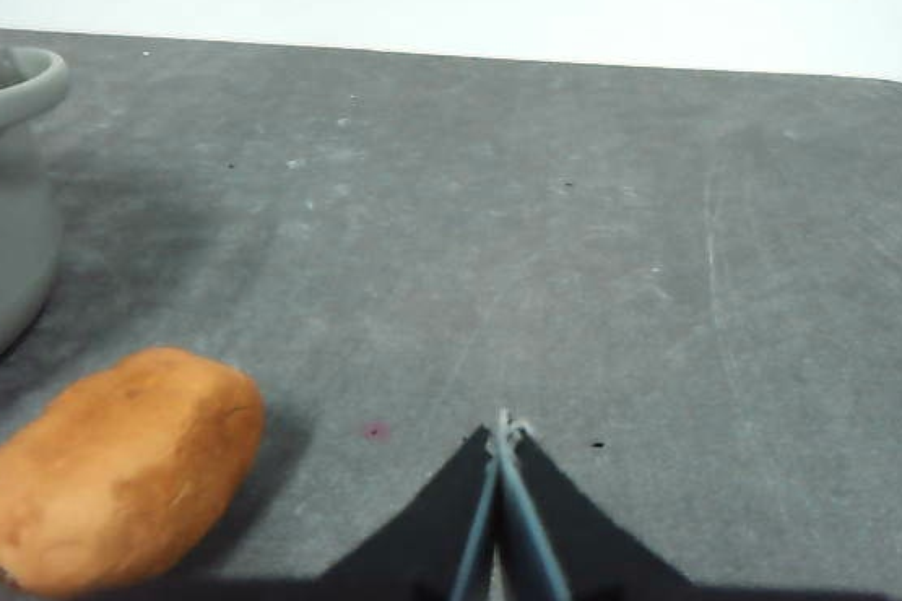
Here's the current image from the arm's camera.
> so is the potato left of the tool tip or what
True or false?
True.
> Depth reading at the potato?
The camera is 205 millimeters from the potato.
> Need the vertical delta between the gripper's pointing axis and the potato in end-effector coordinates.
Around 51 millimeters down, I think.
